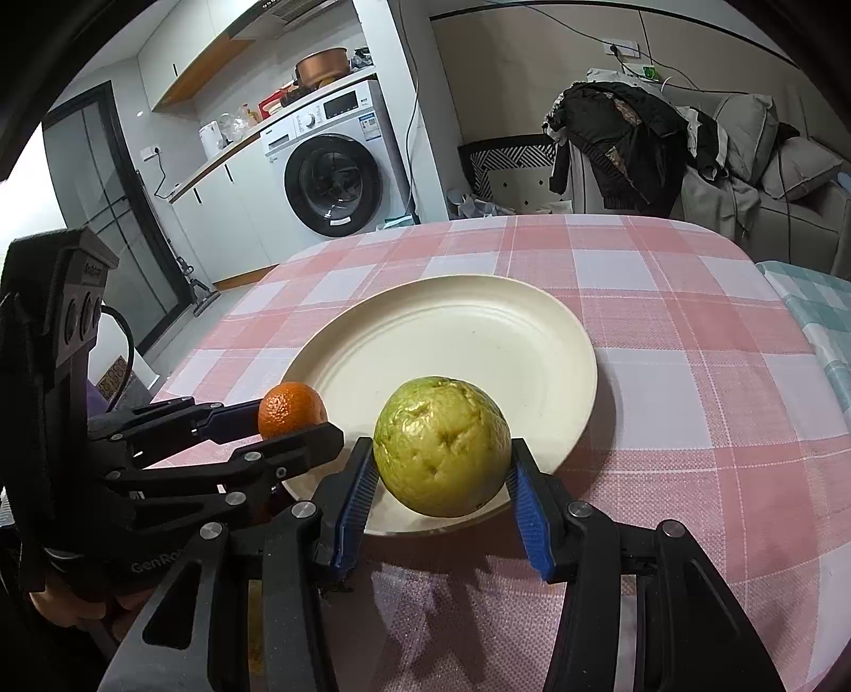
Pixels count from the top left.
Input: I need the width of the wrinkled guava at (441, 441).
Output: Roughly 4.5 centimeters
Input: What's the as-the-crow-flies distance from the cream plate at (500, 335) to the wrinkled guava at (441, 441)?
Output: Roughly 14.1 centimeters
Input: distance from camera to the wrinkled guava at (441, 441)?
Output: Roughly 9.4 centimeters
